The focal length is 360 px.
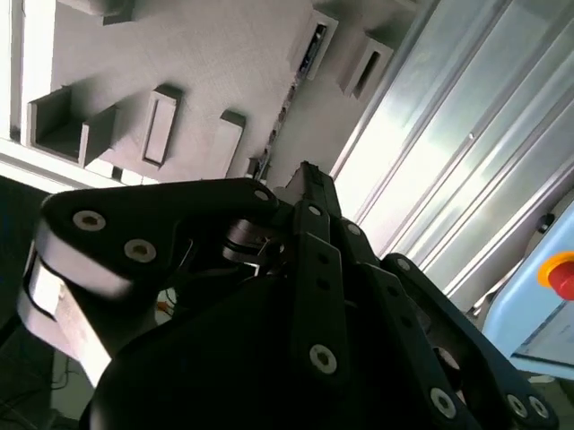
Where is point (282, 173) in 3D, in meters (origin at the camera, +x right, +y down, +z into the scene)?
(-0.002, -0.030, 0.275)

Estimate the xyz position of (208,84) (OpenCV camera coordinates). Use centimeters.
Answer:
(-5.2, -8.6, 24.0)

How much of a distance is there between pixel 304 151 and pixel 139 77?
12.5 centimetres

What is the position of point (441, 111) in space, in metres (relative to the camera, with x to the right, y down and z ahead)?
(0.110, -0.071, 0.250)

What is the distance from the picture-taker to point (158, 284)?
0.073 metres

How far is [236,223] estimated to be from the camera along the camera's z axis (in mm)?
107

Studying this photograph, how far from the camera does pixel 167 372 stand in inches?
2.30

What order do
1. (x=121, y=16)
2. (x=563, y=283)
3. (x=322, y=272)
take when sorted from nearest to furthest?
(x=322, y=272)
(x=121, y=16)
(x=563, y=283)

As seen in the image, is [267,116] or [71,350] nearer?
[71,350]

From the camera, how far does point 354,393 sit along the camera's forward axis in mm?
68

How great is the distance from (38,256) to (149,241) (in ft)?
0.075

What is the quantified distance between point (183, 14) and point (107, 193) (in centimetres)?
17.9

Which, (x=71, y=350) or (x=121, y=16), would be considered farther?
(x=121, y=16)

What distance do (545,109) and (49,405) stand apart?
2.234 meters

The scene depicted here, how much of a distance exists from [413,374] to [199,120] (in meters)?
0.225

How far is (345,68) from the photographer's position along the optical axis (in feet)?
0.760

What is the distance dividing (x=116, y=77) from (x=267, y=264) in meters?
0.200

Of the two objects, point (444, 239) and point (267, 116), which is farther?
point (444, 239)

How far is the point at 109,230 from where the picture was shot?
0.076 m

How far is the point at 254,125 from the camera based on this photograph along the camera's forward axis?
0.255 m

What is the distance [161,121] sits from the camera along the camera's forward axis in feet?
0.804

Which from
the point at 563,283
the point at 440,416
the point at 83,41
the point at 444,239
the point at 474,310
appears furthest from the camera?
the point at 474,310

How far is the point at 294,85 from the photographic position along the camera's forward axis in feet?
0.734
